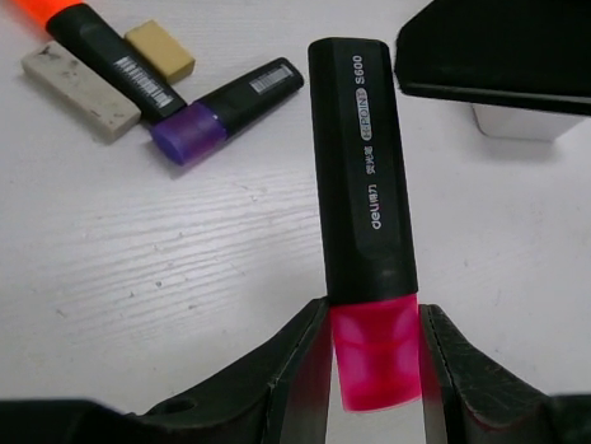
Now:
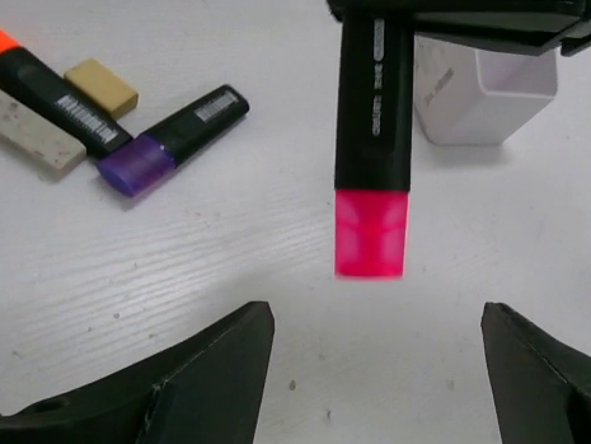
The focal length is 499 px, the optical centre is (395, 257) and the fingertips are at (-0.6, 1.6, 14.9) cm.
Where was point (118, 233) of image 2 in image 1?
[166, 200]
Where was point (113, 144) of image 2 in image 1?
[167, 109]
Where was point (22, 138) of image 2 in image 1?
[80, 96]
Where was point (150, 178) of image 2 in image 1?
[201, 148]
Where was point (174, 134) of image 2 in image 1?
[228, 104]
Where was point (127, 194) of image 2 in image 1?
[177, 161]
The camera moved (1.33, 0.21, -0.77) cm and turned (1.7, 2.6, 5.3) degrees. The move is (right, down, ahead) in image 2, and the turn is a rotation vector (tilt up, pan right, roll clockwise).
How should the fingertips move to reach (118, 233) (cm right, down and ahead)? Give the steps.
Same point in image 1: (166, 200)
Lens distortion: small
Without the rotation = (166, 200) rotated by (-1.7, -2.6, -5.3) degrees = (135, 237)
Disparity in x = 135 − 118 = 17 px
Pixels from centre = 135 − 395 = -260 px
Depth = (focal length × move right − pixels from centre × move ahead) ÷ disparity = (499 × 1.33 − (-260) × (-0.77)) ÷ 17 = (663.67 − 200.2) ÷ 17 = 463.47 ÷ 17 = 27.3 cm
Right of the camera = (x − centre x) × depth ÷ focal length = (118 − 395) × 27.3 ÷ 499 = -15.2 cm
Down from the camera = (y − centre y) × depth ÷ focal length = (233 − 257) × 27.3 ÷ 499 = -1.3 cm
From the fingertips = (right, down, depth) − fingertips = (-15.2, -1.3, 27.3) − (-0.6, 1.6, 14.9) = (-14.6, -2.9, 12.4) cm
Would the fingertips close on that exact spot? no
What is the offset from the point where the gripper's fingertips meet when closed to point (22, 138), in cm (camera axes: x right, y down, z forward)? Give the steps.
Same point in image 1: (80, 96)
Lens distortion: small
Without the rotation = (80, 96) rotated by (-1.7, -2.6, -5.3) degrees = (37, 139)
Disparity in x = 37 − 22 = 15 px
Pixels from centre = 37 − 395 = -358 px
Depth = (focal length × move right − pixels from centre × move ahead) ÷ disparity = (499 × 1.33 − (-358) × (-0.77)) ÷ 15 = (663.67 − 275.66) ÷ 15 = 388.01 ÷ 15 = 25.9 cm
Right of the camera ≈ -19.6 cm
Down from the camera ≈ -6.3 cm
From the fingertips = (right, down, depth) − fingertips = (-19.6, -6.3, 25.9) − (-0.6, 1.6, 14.9) = (-19.0, -7.9, 11.0) cm
Would the fingertips close on that exact spot? no
